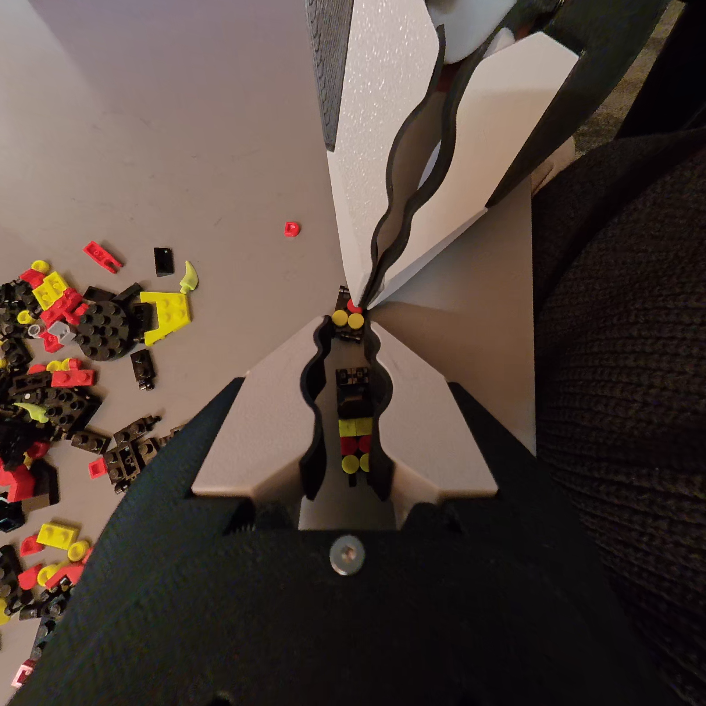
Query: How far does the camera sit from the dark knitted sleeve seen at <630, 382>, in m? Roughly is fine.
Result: 0.10
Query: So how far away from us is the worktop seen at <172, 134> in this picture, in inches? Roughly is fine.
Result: 7
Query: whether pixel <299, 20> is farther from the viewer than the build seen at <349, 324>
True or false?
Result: true
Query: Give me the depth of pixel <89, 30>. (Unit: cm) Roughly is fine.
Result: 21
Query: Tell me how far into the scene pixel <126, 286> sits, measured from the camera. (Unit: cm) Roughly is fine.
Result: 17
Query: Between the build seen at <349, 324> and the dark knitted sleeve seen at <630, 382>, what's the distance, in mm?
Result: 110
